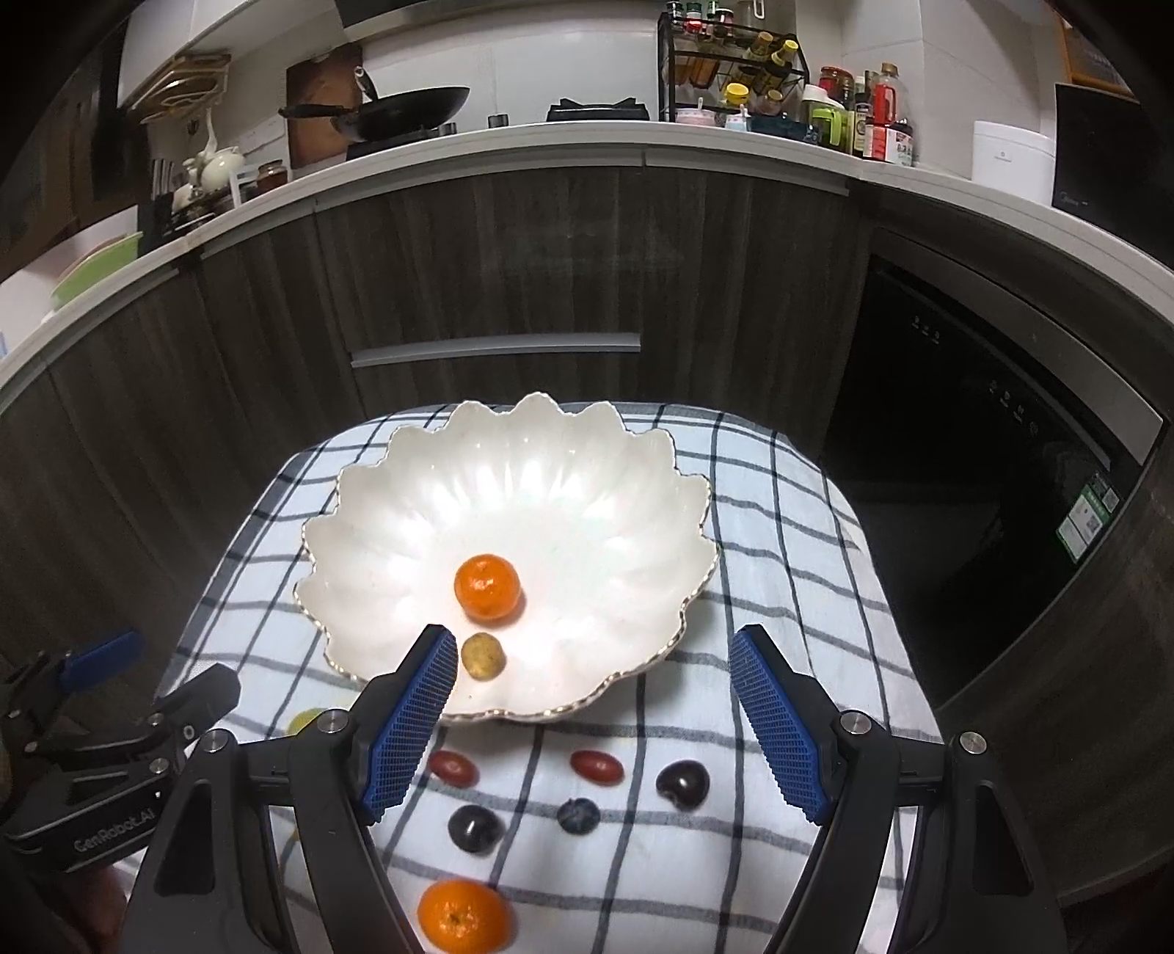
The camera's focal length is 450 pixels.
How far should the jaws open to grab the tangerine at pixel (486, 588)?
[A] 0.043 metres
[B] 0.089 metres
[C] 0.021 metres
Answer: A
Between the tangerine at pixel (486, 588) and the white scalloped bowl at pixel (588, 505), which is nearer the lens?
[A] the tangerine
[B] the white scalloped bowl
Answer: A
Kindly provide the distance between the tangerine at pixel (486, 588) and the white scalloped bowl at pixel (588, 505).
[A] 0.123 metres
[B] 0.867 metres
[C] 0.452 metres
[D] 0.236 metres
Answer: A
